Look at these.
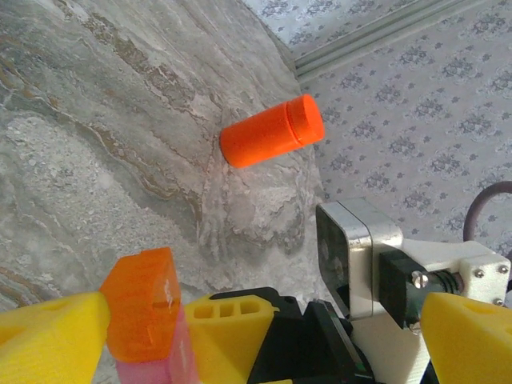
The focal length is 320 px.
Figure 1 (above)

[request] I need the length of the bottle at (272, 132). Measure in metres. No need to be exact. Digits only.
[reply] 0.12
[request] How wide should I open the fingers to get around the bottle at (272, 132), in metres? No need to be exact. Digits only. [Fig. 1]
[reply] 0.05
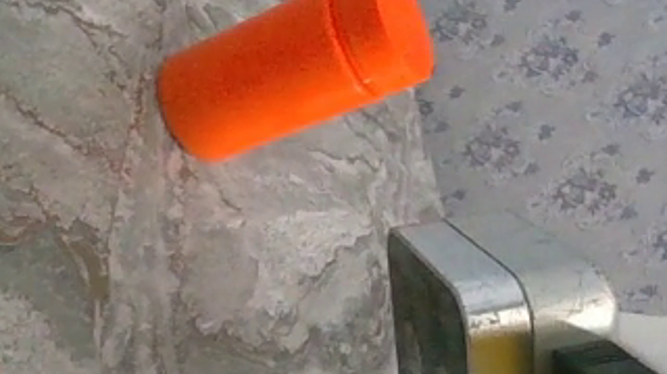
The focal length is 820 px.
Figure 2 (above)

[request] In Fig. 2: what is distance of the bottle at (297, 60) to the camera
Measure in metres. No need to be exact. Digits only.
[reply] 0.33
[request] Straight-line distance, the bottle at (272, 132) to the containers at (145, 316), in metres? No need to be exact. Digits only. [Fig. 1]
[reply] 0.26
